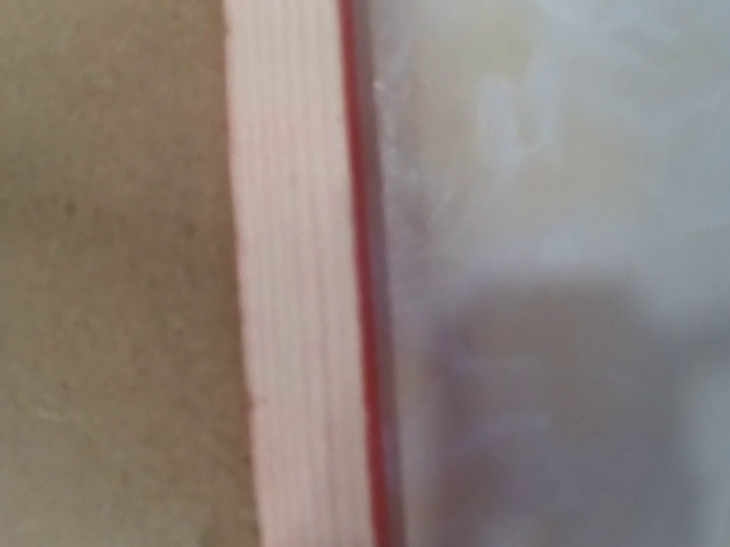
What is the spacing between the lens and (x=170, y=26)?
0.334 ft

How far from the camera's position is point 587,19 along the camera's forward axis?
0.097 meters

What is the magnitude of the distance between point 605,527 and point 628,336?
0.030m

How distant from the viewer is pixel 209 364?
102mm

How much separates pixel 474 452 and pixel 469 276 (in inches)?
1.02

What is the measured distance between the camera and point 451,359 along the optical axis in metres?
0.099

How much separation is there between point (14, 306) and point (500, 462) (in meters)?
0.081

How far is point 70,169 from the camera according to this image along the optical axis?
0.339ft

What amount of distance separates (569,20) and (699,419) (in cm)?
6.3

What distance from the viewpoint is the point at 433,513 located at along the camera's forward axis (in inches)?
3.94

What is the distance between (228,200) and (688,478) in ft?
0.270

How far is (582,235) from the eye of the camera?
0.322 ft

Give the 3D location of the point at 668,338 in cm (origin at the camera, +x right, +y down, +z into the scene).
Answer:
(4.5, 1.0, 9.7)

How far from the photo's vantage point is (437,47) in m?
0.099

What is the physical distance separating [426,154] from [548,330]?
31 mm

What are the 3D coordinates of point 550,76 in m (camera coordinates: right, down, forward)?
(0.027, -0.029, 0.098)

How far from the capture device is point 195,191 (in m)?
0.102

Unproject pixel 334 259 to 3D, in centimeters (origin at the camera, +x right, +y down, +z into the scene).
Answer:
(-0.4, -0.2, 8.9)
